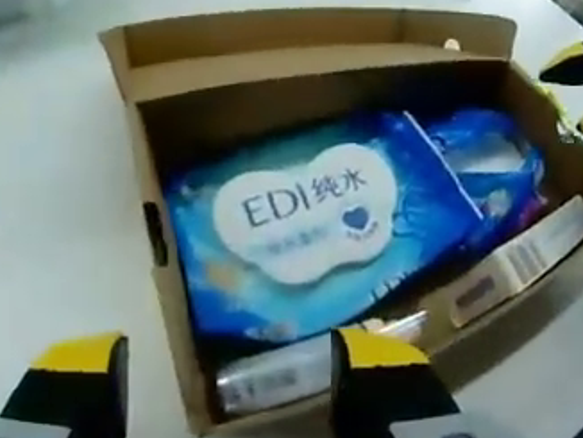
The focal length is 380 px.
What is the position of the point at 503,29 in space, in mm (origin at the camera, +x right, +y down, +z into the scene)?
(193, -153, 262)

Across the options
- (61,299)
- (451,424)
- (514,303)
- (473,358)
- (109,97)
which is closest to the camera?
(451,424)

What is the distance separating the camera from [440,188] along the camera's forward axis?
225 millimetres

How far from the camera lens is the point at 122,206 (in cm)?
23.7

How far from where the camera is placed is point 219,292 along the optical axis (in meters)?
0.183

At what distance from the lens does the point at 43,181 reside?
235 millimetres

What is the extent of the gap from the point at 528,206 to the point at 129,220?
0.954ft

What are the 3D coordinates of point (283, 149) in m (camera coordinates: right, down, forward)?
(-0.005, -0.042, 0.229)

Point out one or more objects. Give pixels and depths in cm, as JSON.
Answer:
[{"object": "blue wipes pack", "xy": [308, 236], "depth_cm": 20.6}]

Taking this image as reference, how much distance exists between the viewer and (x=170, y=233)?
0.569 ft

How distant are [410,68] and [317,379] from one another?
0.627 ft

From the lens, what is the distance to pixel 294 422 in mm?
187

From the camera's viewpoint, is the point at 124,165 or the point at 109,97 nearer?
the point at 124,165

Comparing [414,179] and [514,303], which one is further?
[414,179]

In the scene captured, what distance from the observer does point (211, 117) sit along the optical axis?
0.197m

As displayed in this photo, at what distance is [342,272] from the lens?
20.2cm

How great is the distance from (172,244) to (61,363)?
0.094 metres

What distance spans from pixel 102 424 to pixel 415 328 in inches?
6.85
